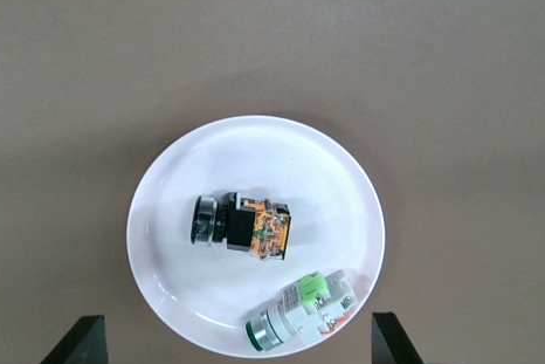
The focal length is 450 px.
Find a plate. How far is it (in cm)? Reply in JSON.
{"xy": [172, 191], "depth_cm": 32.9}
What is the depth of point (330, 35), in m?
0.312
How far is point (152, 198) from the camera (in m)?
0.327
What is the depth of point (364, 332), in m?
0.361
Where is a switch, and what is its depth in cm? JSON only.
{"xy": [303, 311], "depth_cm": 31.8}
